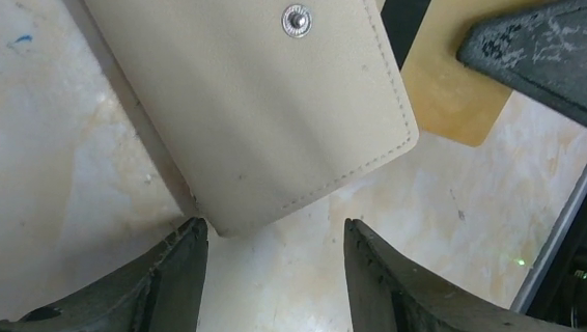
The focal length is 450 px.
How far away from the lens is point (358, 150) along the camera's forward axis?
0.135 metres

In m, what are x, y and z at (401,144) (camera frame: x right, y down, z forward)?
(0.033, -0.006, 0.139)

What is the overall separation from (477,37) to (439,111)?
2.5 centimetres

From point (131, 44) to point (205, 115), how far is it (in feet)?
0.093

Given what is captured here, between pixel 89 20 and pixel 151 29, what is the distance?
0.074 ft

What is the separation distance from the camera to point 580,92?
135mm

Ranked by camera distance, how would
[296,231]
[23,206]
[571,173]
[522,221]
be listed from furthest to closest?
1. [571,173]
2. [522,221]
3. [296,231]
4. [23,206]

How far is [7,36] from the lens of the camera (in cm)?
11.5

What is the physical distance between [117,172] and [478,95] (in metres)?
0.115

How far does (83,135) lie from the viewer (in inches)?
5.03

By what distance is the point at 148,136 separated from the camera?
140 millimetres

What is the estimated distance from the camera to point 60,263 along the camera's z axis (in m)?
0.126

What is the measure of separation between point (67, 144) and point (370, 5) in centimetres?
9.6

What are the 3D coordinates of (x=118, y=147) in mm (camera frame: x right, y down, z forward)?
(-53, -6, 134)

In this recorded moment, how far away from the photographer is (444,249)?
23.7 centimetres

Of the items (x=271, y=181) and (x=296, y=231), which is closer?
(x=271, y=181)

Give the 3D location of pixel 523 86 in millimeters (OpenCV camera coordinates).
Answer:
(68, -23, 136)

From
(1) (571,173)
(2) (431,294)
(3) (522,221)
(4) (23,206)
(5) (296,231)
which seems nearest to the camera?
(2) (431,294)

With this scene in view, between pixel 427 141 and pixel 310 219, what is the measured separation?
7.9cm

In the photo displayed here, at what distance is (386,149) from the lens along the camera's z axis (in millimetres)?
138

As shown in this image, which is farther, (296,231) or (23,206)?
(296,231)

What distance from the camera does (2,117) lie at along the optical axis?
0.115m
